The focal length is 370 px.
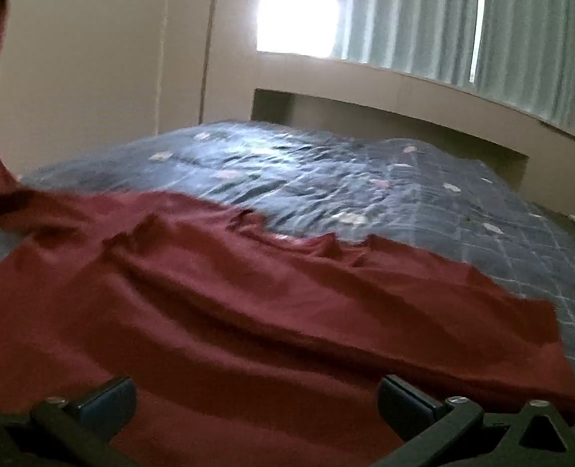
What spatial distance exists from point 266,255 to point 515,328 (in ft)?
0.709

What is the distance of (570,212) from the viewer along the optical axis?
1.472 meters

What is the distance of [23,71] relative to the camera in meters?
1.045

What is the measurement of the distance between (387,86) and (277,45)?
724 millimetres

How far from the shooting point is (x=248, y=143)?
86.6 centimetres

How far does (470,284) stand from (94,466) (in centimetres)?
33.0

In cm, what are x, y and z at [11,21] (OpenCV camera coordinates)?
(-94.2, -81.6, 90.4)

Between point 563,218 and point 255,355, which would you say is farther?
point 563,218

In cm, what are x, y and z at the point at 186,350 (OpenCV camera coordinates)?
(-5.5, 6.4, 19.3)

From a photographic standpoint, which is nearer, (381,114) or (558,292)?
(558,292)

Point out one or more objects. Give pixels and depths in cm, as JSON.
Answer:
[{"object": "headboard ledge", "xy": [404, 109], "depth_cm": 162.5}, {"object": "grey-blue checked quilt", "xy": [352, 178], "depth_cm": 71.3}]

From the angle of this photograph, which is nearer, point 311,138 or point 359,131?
point 311,138

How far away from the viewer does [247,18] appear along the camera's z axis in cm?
163.8

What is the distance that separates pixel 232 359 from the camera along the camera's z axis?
7.64 inches

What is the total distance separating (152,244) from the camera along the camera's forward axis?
30.9 cm

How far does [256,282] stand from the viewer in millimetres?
278

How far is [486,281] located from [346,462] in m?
0.250

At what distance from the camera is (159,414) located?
0.504 ft
